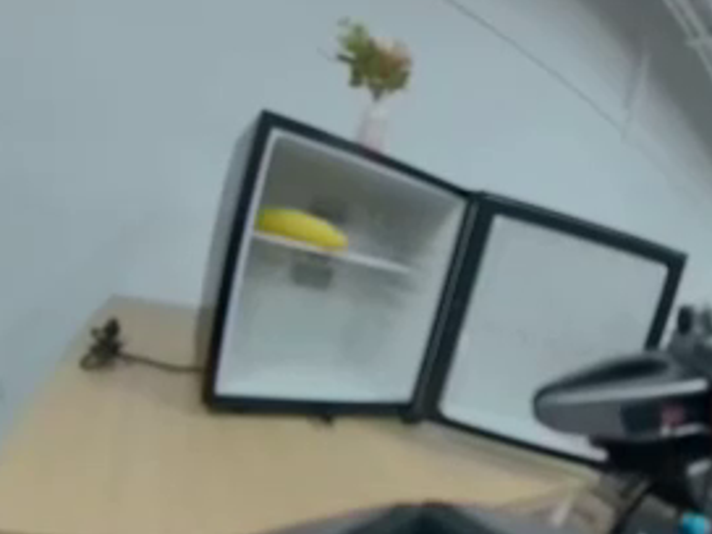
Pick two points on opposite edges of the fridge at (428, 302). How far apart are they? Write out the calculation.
Real size ≈ 46.4 cm
Edges: (391, 414), (466, 188)
Size in the image = √((466 - 391)² + (414 - 188)²) = 238 px
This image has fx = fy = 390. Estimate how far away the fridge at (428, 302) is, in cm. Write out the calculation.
Distance = focal length × real size / size in the image = 390 × 46.4 / 238 = 76.0 cm
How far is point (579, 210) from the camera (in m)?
1.997
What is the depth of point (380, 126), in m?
0.756
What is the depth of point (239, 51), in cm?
106.6
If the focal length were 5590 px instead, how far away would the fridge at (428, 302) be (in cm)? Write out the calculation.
Distance = focal length × real size / size in the image = 5590 × 46.4 / 238 = 1089.8 cm
